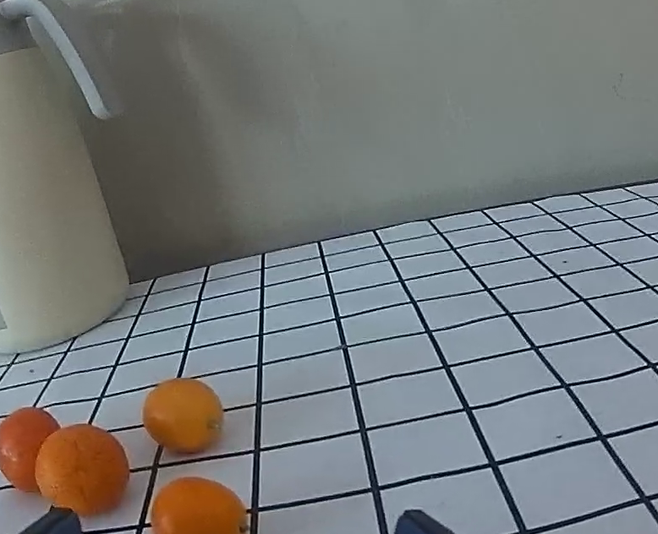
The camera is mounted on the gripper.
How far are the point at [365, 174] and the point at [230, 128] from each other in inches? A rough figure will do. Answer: ~5 in.
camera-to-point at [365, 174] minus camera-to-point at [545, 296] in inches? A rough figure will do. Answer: ~7 in.
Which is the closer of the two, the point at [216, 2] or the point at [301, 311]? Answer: The point at [301, 311].
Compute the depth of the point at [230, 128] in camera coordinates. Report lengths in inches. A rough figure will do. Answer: ~21 in.
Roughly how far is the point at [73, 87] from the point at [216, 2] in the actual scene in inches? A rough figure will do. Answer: ~5 in.
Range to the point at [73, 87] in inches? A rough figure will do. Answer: ~19 in.
